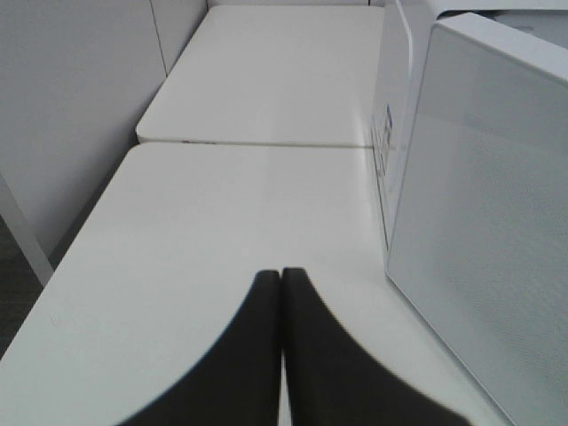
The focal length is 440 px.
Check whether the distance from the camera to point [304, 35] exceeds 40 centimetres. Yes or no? Yes
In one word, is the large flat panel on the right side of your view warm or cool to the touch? Unknown
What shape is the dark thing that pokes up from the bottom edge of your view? It is roughly triangular, widening from a narrow top to a broad base.
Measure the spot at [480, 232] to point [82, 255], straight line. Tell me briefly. Roughly 39.2 centimetres in a straight line.
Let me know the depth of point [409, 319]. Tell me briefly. Close to 39.7 centimetres.
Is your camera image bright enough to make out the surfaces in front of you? Yes, the light is soft and even enough to see the surfaces clearly.
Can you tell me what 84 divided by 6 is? 84 divided by 6 is 14.
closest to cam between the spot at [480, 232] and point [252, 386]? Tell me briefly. Point [252, 386], it seems.
